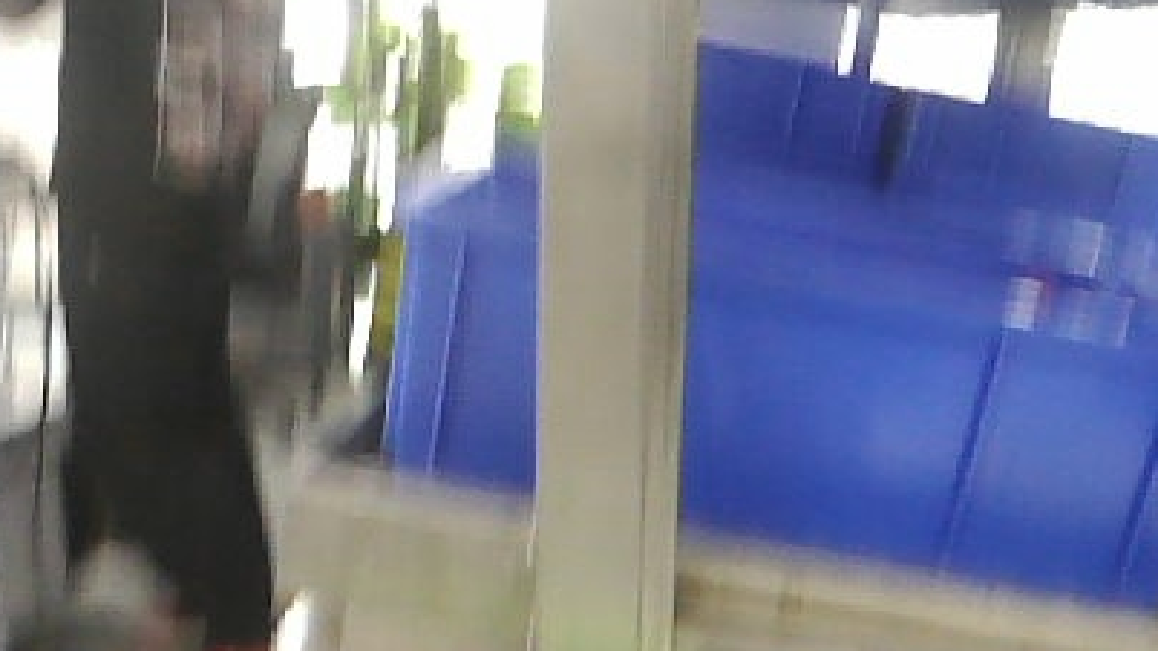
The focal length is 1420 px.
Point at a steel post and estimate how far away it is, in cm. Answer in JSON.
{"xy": [615, 243], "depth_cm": 59.9}
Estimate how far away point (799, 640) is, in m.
0.68
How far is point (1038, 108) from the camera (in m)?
1.37
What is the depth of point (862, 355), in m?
0.76
